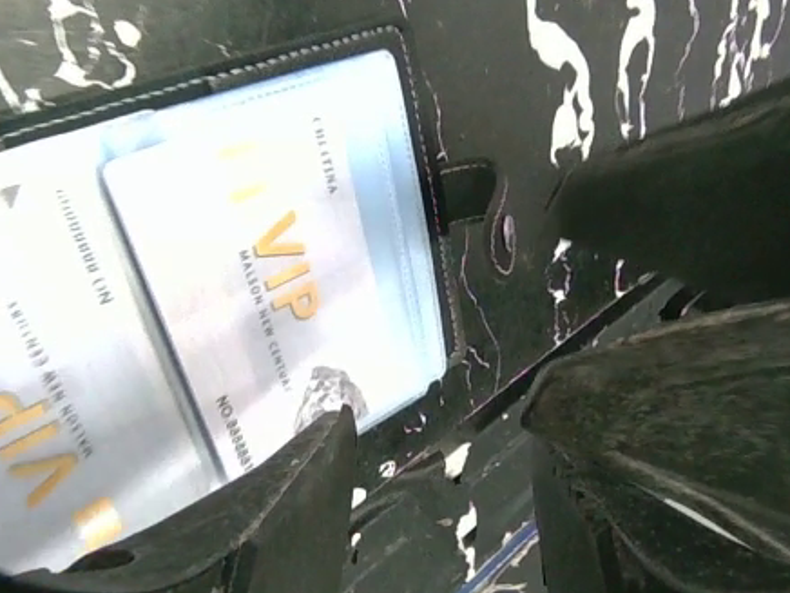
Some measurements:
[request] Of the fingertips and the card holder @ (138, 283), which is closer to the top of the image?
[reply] the card holder @ (138, 283)
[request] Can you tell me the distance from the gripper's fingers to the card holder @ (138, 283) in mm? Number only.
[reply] 70
